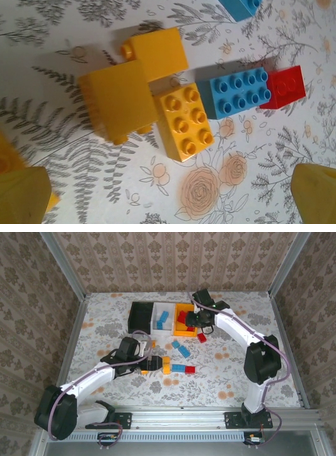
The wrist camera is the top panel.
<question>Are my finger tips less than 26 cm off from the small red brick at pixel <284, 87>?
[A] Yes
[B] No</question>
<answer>A</answer>
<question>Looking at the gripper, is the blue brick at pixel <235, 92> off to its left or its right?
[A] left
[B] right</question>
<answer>B</answer>
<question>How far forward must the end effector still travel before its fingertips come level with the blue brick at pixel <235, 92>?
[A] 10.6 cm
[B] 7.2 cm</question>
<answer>A</answer>
